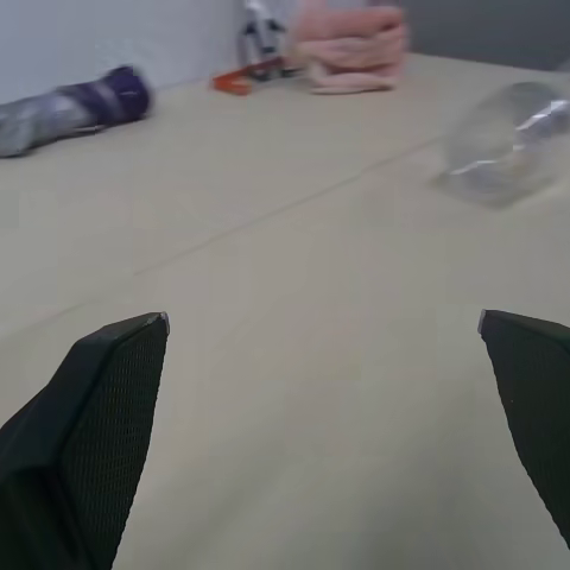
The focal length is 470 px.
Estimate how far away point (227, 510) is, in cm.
15.0
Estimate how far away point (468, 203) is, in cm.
31.6
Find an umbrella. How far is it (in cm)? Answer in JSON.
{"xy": [23, 118], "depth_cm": 43.4}
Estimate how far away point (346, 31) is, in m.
0.514
